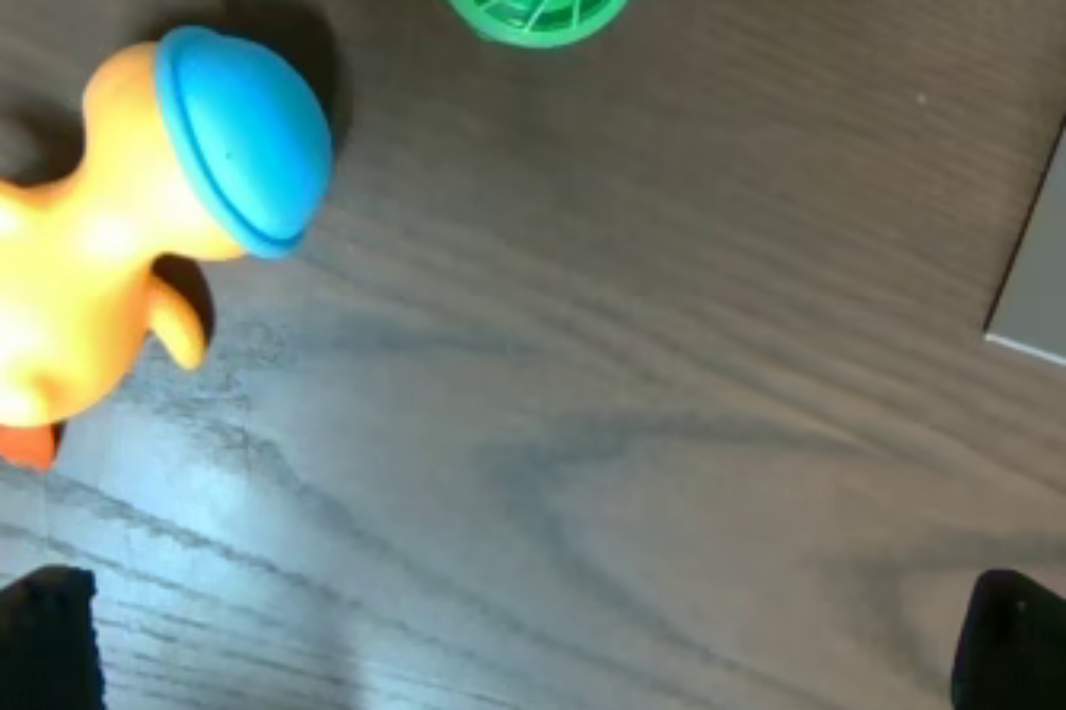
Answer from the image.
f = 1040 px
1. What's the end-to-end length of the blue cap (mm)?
50 mm
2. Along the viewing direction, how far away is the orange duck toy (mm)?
213 mm
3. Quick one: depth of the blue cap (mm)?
216 mm
